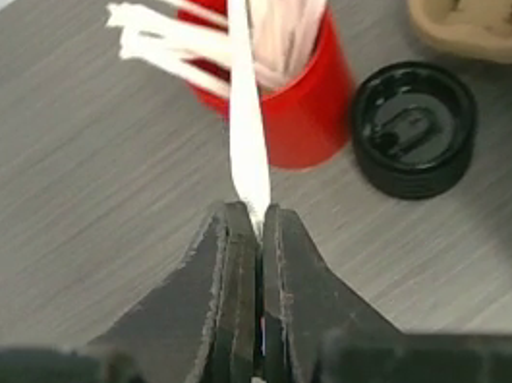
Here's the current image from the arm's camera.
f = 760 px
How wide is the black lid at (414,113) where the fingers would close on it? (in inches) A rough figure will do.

3 in

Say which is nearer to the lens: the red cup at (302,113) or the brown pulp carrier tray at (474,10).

The red cup

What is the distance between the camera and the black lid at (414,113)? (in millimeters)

544 mm

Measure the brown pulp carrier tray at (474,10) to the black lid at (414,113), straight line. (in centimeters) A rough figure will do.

11 cm

